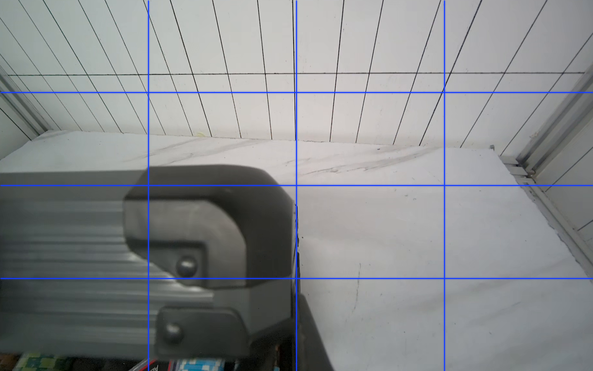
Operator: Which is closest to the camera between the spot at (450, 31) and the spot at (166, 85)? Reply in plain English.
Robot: The closer one is the spot at (450, 31).
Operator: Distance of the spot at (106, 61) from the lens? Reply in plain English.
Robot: Roughly 438 mm from the viewpoint.
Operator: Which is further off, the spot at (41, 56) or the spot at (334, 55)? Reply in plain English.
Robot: The spot at (41, 56) is further.
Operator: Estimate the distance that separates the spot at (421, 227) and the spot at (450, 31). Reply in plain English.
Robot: Around 284 mm, point to point.
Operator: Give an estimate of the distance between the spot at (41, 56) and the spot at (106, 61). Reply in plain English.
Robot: Just about 163 mm.
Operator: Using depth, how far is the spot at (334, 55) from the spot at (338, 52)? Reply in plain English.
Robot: approx 8 mm
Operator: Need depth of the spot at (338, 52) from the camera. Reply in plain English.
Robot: That's 380 mm.
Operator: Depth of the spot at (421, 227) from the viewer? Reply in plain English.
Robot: Estimated at 341 mm.
